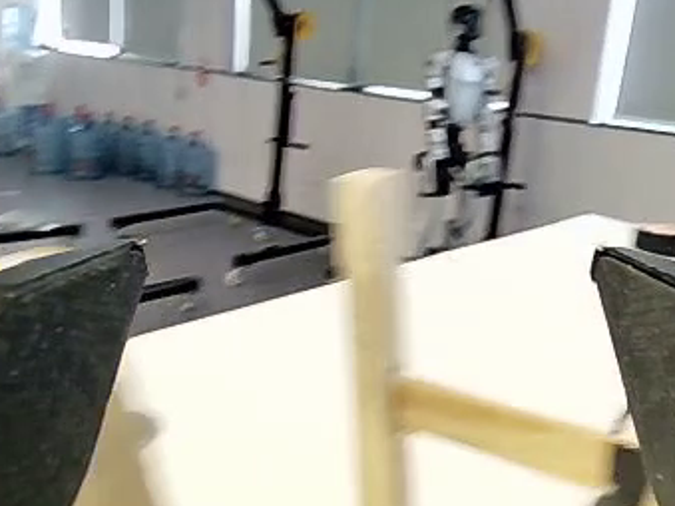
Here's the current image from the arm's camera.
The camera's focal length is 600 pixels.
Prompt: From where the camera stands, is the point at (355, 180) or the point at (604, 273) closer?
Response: Should be the point at (604, 273).

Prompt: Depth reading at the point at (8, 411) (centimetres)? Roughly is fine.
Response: Close to 7 cm.

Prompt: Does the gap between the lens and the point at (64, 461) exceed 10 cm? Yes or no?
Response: no

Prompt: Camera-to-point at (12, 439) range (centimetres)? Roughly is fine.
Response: Roughly 7 cm.

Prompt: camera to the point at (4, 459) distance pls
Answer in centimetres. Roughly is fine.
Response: That's 7 cm.

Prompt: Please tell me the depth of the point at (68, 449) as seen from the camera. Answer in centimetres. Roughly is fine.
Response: That's 8 cm.

